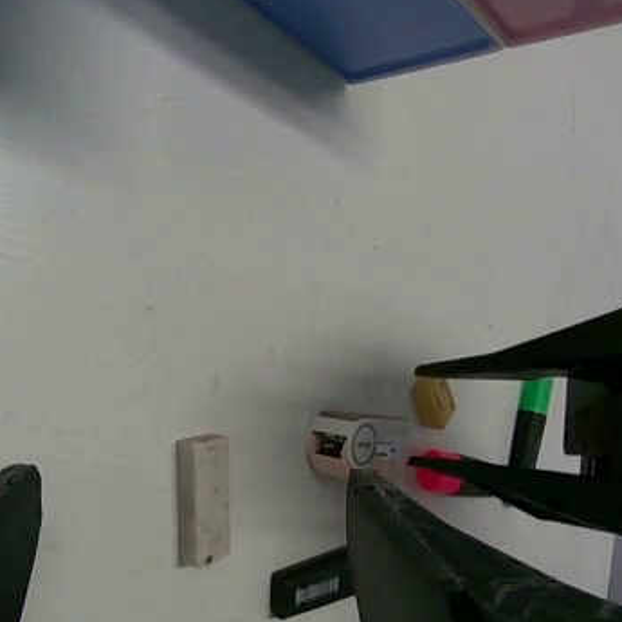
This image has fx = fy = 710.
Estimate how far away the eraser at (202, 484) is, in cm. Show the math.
Real size ≈ 5.6 cm
Edge pixels: (202, 435), (204, 565)
Size in the image = √((204 − 202)² + (565 − 435)²) = 130 px
Distance from the camera = focal length × real size ÷ size in the image = 710 × 5.6 ÷ 130 = 30.6 cm
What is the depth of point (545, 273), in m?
0.560
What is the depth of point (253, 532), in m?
0.336
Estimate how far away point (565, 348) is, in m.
0.308
